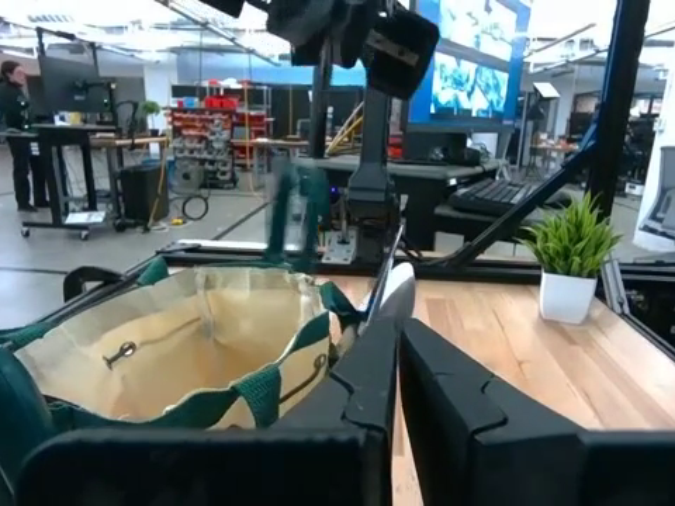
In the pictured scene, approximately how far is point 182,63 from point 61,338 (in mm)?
4230

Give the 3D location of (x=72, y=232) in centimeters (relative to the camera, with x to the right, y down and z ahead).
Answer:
(-190.3, -14.6, 333.2)

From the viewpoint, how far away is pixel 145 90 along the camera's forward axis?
397.5cm

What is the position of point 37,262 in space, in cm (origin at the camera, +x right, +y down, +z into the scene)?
(-181.8, 5.6, 281.1)

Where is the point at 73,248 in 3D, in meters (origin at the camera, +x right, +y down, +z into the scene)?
(-1.718, -0.031, 3.022)

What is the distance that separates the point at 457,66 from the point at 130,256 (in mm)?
2572

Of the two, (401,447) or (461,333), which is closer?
(401,447)

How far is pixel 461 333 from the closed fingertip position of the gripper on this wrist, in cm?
36.3

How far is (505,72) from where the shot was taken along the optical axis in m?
0.939

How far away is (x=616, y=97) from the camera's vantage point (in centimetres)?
61.0

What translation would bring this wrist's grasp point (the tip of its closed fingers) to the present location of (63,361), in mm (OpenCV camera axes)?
(-139, 30, 101)

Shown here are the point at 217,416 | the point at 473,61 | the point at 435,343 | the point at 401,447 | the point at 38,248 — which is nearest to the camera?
the point at 435,343

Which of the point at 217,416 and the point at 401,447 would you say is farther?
the point at 401,447

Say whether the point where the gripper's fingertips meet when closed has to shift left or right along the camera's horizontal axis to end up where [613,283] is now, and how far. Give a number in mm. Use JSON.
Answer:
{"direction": "right", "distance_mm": 326}

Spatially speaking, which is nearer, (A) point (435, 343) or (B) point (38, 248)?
(A) point (435, 343)

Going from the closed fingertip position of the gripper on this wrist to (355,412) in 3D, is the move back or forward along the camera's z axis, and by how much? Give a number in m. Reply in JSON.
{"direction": "back", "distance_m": 0.047}

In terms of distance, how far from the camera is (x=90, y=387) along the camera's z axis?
21.3 cm

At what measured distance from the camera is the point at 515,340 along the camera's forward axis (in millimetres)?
432

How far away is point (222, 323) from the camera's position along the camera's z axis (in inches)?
10.95

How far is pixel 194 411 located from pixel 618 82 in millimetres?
686

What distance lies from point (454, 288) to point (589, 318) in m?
0.150

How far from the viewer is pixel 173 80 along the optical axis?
3.974 metres

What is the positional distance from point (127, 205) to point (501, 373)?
11.870 ft

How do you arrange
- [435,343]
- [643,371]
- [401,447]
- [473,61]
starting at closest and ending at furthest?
[435,343], [401,447], [643,371], [473,61]

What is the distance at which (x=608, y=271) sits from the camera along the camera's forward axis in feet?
1.861

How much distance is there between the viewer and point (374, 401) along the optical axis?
0.215ft

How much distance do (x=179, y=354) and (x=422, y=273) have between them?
390mm
